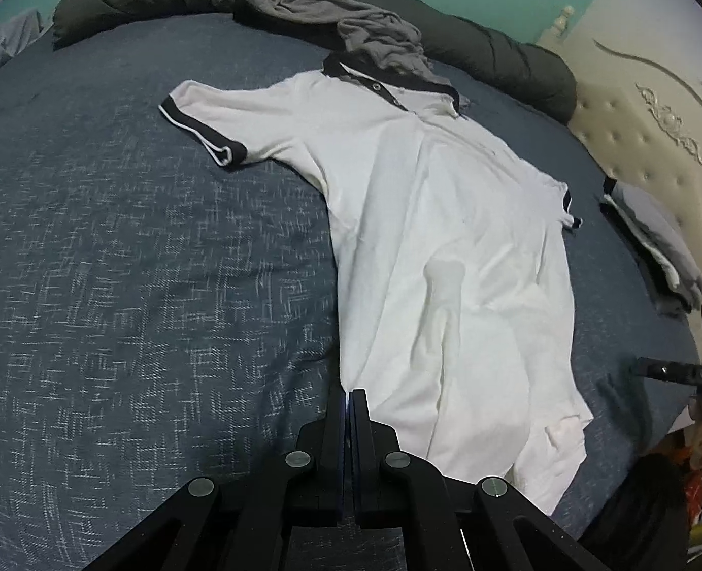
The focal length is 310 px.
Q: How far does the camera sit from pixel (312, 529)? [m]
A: 0.132 metres
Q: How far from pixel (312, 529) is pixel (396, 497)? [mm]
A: 110 millimetres
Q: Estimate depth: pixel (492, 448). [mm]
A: 184 millimetres
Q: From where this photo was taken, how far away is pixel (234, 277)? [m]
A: 0.207 metres
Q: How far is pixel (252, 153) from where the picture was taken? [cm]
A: 25.7 centimetres
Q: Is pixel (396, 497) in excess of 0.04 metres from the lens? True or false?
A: true
